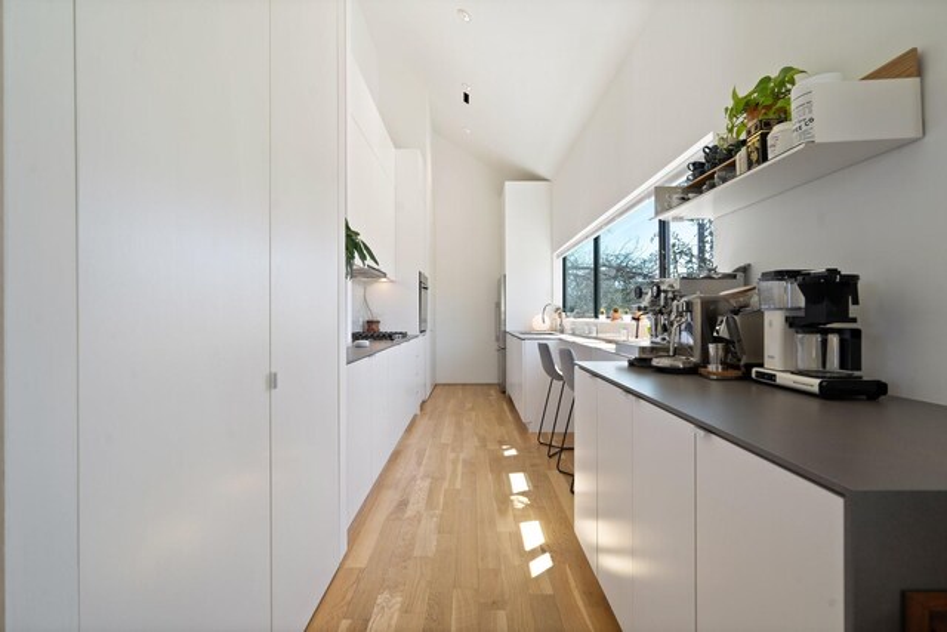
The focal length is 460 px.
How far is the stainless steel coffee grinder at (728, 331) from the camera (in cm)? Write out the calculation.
Edge pixels: (745, 286), (745, 373)
Actual size ≈ 32.3 cm
Size in pixels = 373 - 286 = 87 px
Distance = focal length × actual size / size in pixels = 460 × 32.3 / 87 = 170.8 cm
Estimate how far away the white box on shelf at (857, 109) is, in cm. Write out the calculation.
Edge pixels: (791, 109), (923, 109)
Actual size ≈ 33.2 cm
Size in pixels = 923 - 791 = 132 px
Distance = focal length × actual size / size in pixels = 460 × 33.2 / 132 = 115.7 cm
